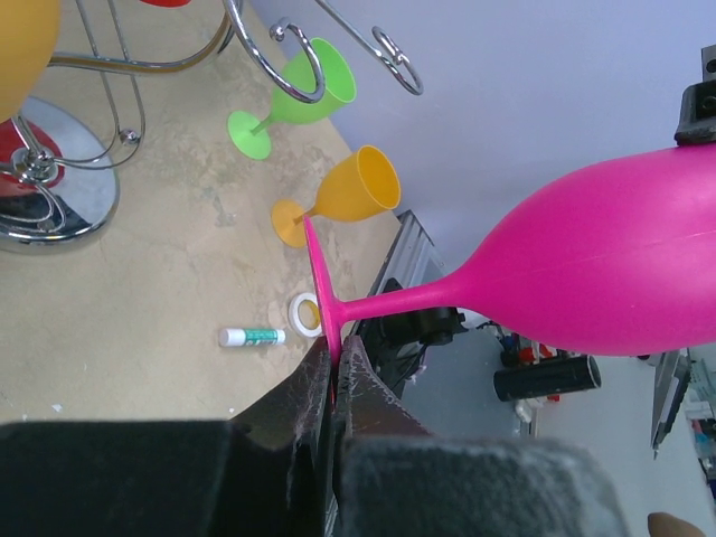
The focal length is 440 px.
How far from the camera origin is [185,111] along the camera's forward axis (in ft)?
1.78

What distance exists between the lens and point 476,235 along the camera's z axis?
90.2 cm

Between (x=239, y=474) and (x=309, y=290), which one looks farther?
(x=309, y=290)

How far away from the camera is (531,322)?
0.527 feet

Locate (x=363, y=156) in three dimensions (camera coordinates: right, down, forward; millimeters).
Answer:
(-1, -144, 539)

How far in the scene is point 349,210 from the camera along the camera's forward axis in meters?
0.54

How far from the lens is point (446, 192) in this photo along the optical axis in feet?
2.81

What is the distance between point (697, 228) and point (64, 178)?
1.500ft

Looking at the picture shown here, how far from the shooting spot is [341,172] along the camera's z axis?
0.52 meters

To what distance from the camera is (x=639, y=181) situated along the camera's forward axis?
0.15 metres

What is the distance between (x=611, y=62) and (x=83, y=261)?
0.73 metres

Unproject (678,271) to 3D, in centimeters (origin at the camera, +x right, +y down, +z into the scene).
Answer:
(10.4, 0.0, 14.2)

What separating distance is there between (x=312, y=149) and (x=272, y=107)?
6.60 inches

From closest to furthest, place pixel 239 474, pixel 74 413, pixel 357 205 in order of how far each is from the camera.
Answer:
pixel 239 474, pixel 74 413, pixel 357 205

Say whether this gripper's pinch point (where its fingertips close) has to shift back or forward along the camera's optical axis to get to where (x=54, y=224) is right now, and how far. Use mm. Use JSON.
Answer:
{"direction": "forward", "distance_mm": 223}

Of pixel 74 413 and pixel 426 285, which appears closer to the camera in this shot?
pixel 426 285

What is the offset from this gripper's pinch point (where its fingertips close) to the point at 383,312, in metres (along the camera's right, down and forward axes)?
(0.015, -0.010, 0.015)

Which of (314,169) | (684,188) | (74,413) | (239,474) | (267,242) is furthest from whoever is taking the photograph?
(314,169)

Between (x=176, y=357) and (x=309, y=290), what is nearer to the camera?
(x=176, y=357)

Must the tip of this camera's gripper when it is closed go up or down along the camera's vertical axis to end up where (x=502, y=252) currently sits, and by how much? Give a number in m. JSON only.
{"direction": "up", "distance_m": 0.032}

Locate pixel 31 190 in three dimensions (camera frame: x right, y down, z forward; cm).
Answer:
(-28.0, -6.9, 36.3)

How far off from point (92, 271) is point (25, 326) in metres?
0.07

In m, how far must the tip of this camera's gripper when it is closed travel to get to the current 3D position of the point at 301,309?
0.46

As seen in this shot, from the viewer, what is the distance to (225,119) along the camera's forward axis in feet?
1.95

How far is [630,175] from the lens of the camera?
0.16 meters

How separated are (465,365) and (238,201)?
583 millimetres

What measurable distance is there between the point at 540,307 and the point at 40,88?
0.49 metres
